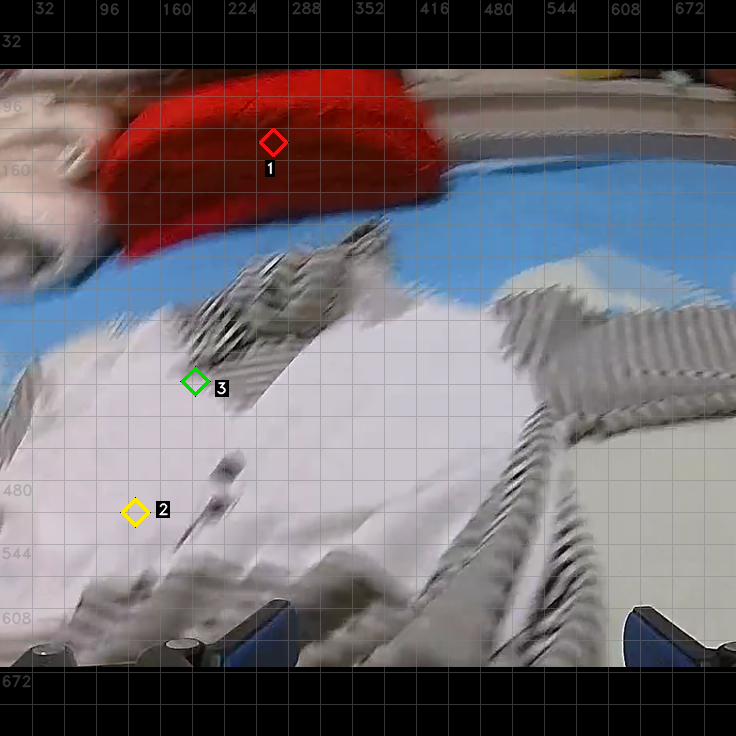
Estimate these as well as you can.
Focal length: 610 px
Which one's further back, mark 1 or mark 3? Mark 1.
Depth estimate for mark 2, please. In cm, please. 46.6 cm.
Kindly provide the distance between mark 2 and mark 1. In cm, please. 66.2 cm.
